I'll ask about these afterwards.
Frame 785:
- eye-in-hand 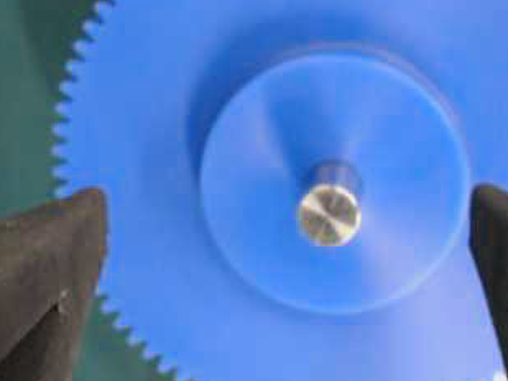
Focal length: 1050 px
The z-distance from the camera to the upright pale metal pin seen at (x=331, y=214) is twenty centimetres.
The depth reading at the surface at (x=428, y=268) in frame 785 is twenty-two centimetres.
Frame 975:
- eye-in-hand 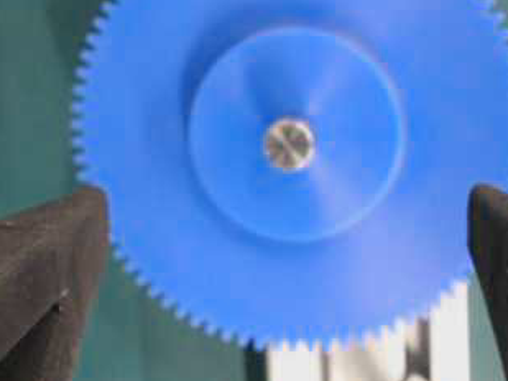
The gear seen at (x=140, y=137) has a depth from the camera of twenty-eight centimetres.
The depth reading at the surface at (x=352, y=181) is twenty-seven centimetres.
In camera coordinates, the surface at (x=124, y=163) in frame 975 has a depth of twenty-eight centimetres.
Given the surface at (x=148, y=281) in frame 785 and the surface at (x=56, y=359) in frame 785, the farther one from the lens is the surface at (x=148, y=281) in frame 785.
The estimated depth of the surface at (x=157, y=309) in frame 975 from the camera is thirty-five centimetres.
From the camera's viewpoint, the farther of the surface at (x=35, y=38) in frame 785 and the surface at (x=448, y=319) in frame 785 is the surface at (x=35, y=38) in frame 785.
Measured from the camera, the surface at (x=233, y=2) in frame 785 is twenty-one centimetres away.
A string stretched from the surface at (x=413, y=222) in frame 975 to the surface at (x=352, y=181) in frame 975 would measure two centimetres.
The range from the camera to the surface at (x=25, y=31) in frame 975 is thirty-four centimetres.
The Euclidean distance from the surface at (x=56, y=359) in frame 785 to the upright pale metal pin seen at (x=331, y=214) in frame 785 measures seven centimetres.
